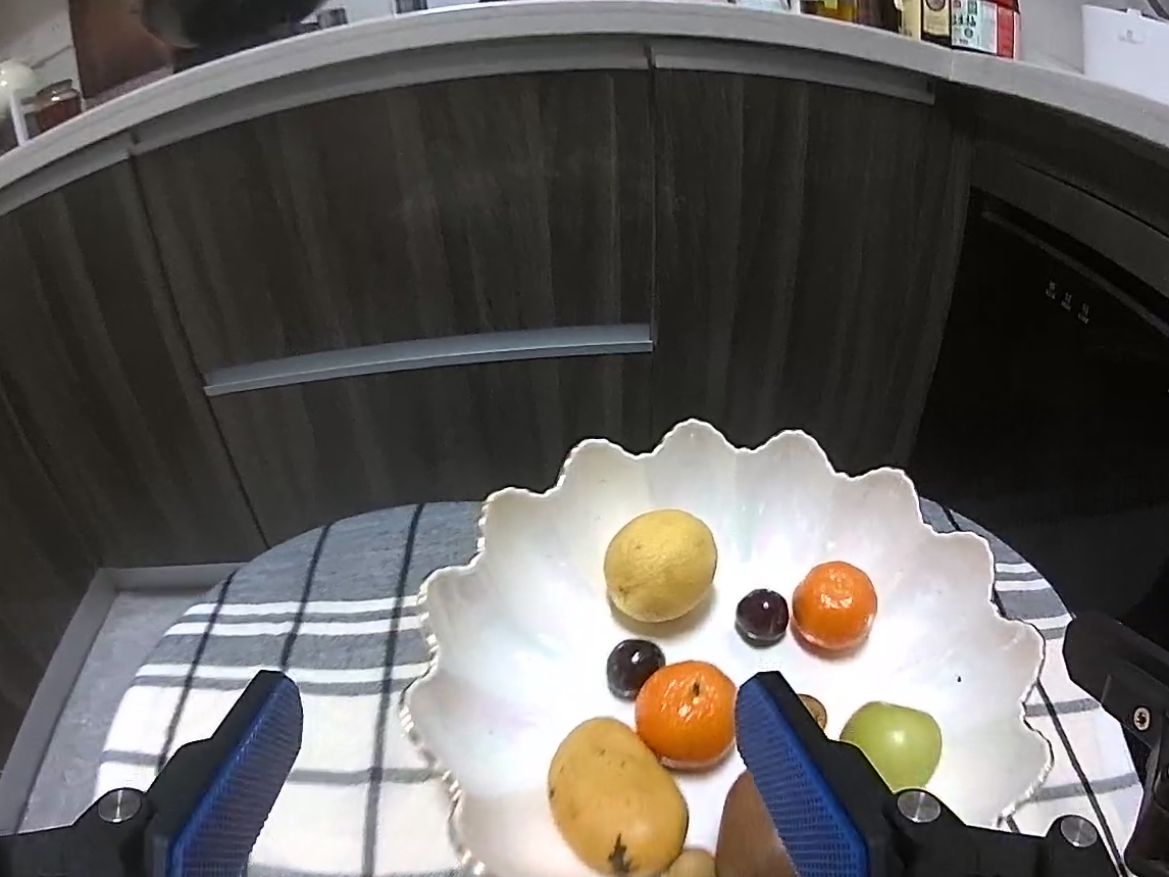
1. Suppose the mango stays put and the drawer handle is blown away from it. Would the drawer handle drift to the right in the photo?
no
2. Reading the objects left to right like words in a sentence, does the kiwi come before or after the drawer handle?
after
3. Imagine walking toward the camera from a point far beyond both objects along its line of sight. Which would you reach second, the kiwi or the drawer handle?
the kiwi
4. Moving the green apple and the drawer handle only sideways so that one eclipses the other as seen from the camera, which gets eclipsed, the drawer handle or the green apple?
the drawer handle
